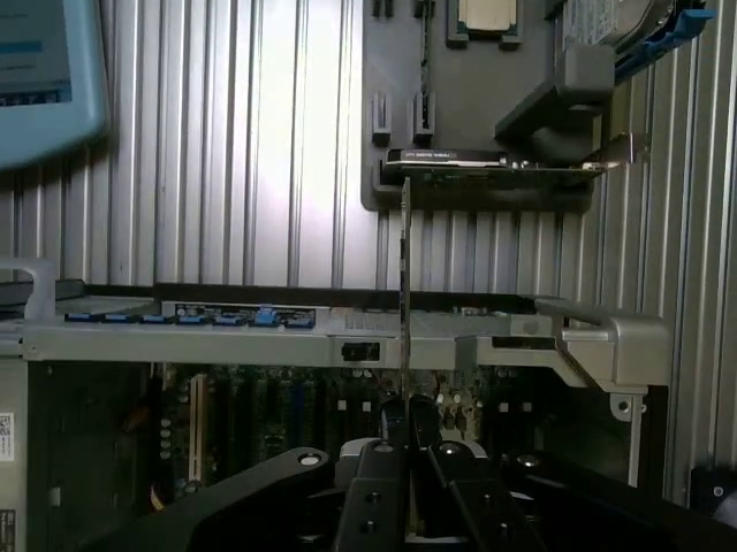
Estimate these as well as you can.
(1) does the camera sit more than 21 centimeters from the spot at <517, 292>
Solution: Yep.
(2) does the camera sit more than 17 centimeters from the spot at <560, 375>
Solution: Yep.
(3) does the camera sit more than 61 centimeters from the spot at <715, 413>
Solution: Nope.
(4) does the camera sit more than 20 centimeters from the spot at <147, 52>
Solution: Yep.
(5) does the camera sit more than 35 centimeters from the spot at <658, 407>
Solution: Nope.
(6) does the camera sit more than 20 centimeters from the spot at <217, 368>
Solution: Yep.
